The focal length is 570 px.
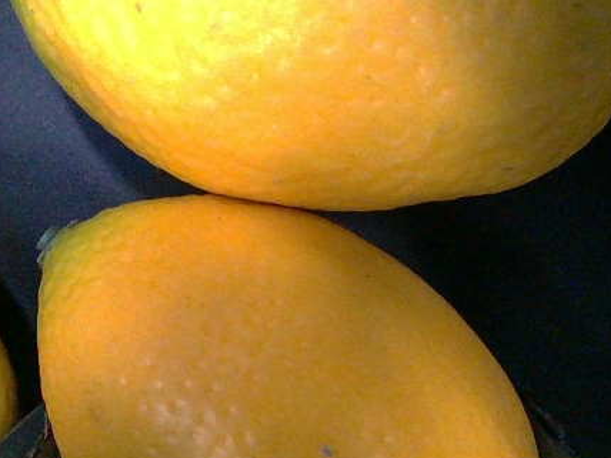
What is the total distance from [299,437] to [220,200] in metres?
0.035

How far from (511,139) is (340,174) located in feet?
0.064

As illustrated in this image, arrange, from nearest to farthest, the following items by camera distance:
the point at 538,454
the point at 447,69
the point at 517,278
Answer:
1. the point at 447,69
2. the point at 538,454
3. the point at 517,278

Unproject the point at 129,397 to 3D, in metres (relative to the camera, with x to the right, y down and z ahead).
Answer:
(-0.020, 0.020, 0.063)

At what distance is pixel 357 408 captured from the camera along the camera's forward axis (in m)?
0.062

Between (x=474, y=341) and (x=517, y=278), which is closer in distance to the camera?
(x=474, y=341)

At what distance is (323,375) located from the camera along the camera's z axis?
0.063 m

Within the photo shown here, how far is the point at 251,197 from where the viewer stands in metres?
0.077

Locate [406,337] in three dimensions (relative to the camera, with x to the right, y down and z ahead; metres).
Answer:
(0.012, 0.013, 0.069)

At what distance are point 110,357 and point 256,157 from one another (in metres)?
0.029

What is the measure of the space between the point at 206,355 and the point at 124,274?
0.015 metres

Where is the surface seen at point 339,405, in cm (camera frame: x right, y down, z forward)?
(0.4, 1.9, 6.2)

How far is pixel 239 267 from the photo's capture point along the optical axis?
69mm

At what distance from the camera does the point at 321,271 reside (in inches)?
2.76

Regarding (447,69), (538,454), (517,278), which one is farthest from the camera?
(517,278)

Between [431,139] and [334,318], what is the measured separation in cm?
2.3

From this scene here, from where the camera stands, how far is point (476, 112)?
0.209ft

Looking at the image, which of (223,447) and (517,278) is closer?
(223,447)

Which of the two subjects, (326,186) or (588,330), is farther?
(588,330)

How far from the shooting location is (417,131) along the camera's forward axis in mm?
64

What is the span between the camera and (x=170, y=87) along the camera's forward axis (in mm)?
62

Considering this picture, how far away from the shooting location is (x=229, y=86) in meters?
0.061
